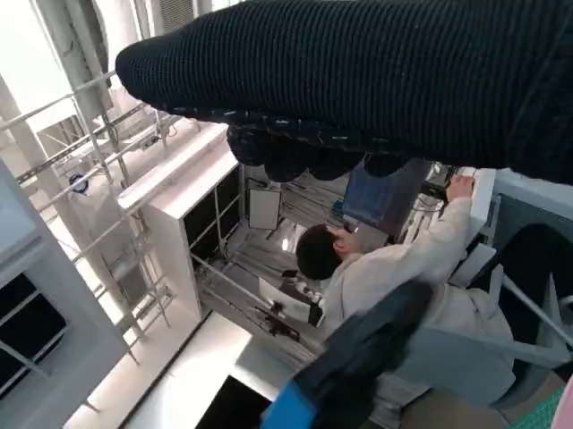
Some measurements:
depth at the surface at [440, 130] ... 62 millimeters
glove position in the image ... [376, 80]
